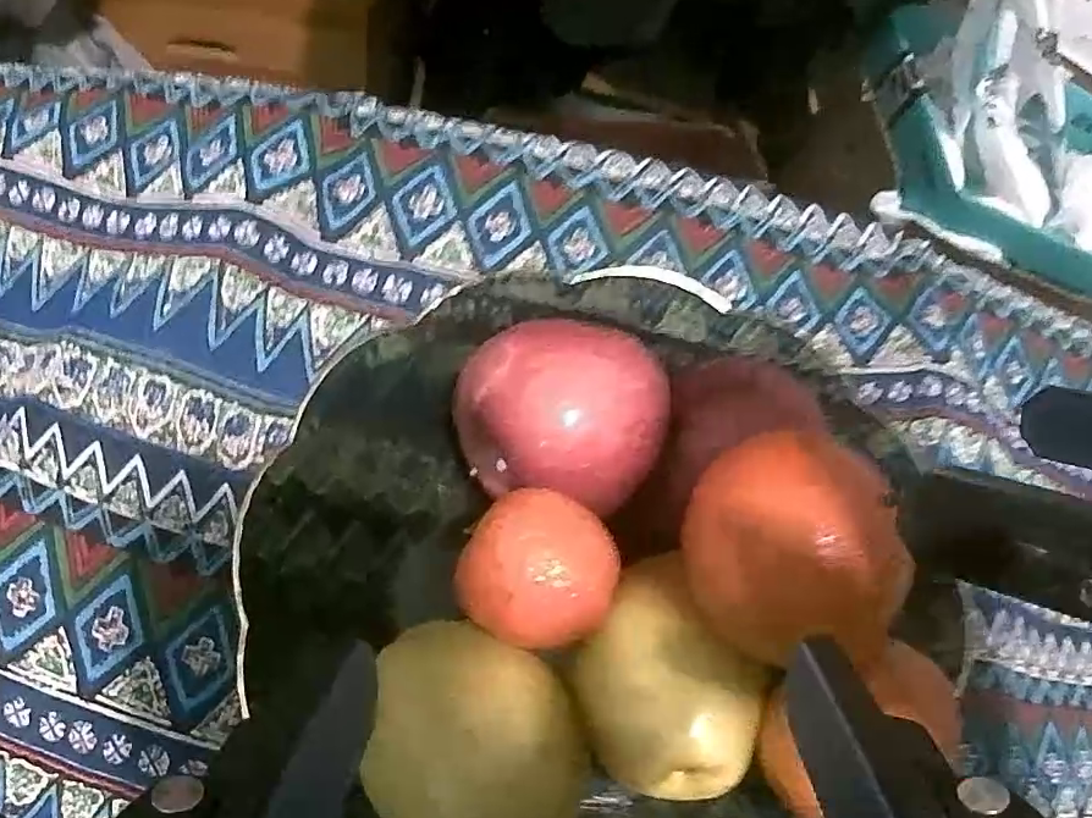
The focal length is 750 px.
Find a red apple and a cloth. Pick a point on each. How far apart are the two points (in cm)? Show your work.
Red apple: at (560, 415), depth ≈ 22.7 cm
Cloth: at (117, 261), depth ≈ 27.0 cm
Offset across the image ≈ 20.4 cm
Depth offset = 27.0 − 22.7 = 4.3 cm
Straight-line distance = √(offset across the image² + depth offset²) = √(20.4² + 4.3²) = 20.8 cm
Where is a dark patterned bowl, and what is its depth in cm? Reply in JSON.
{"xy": [338, 531], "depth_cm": 26.3}
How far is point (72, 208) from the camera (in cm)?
27.3
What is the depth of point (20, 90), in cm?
28.1
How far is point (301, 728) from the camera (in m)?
0.09
